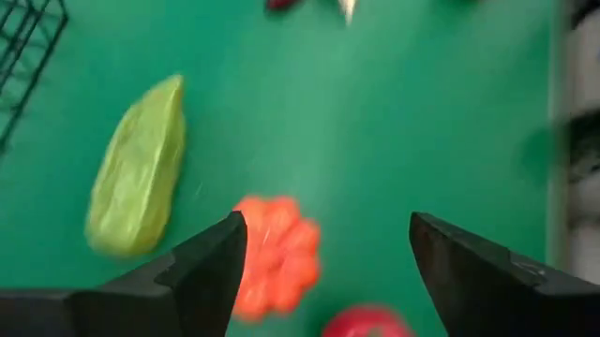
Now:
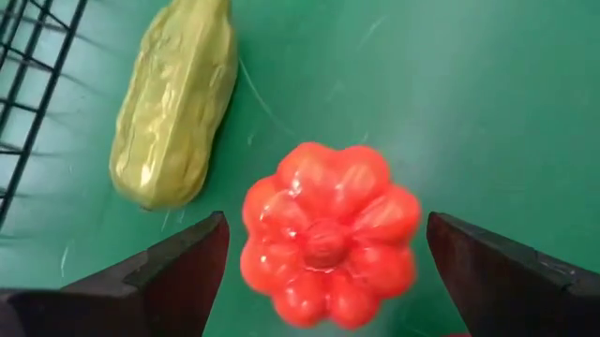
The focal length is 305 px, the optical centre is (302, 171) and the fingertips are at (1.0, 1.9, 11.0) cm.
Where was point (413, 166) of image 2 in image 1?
[317, 211]
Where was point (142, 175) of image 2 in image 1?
[124, 228]
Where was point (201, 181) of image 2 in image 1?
[164, 230]
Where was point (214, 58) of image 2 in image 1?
[174, 141]
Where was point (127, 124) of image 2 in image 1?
[106, 193]
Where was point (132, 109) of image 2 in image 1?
[112, 182]
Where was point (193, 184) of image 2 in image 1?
[160, 233]
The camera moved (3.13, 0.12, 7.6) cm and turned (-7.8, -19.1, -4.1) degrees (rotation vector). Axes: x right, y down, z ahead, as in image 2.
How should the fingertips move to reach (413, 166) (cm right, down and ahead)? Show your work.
In image 1: (317, 211)
Lens distortion: small
With the camera's turn undone = (317, 211) rotated by (7.8, 19.1, 4.1) degrees = (422, 175)
Disparity in x = 422 − 413 = 9 px, too small to triangulate
Estimated depth ≈ 16.4 cm
Right of the camera = (x − centre x) × depth / focal length = (413 − 302) × 16.4 / 305 = 6.0 cm
Down from the camera = (y − centre y) × depth / focal length = (166 − 171) × 16.4 / 305 = -0.3 cm
Offset = (right, down, depth) − fingertips = (6.0, -0.3, 16.4) − (1.0, 1.9, 11.0) = (5.0, -2.2, 5.4) cm
Between the fingers? no
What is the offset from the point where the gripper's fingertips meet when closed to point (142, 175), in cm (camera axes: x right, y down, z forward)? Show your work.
In image 1: (124, 228)
Lens distortion: small
With the camera's turn undone = (124, 228) rotated by (7.8, 19.1, 4.1) degrees = (241, 174)
Disparity in x = 241 − 142 = 99 px
Pixels from centre = 241 − 302 = -61 px
Depth = (focal length × move right − pixels from centre × move ahead) / disparity = (305 × 3.13 − (-61) × 7.6) / 99 = (954.65 − (-463.6)) / 99 = 1418.25 / 99 = 14.3 cm
Right of the camera = (x − centre x) × depth / focal length = (142 − 302) × 14.3 / 305 = -7.5 cm
Down from the camera = (y − centre y) × depth / focal length = (175 − 171) × 14.3 / 305 = 0.2 cm
Offset = (right, down, depth) − fingertips = (-7.5, 0.2, 14.3) − (1.0, 1.9, 11.0) = (-8.5, -1.7, 3.3) cm
Between the fingers? no
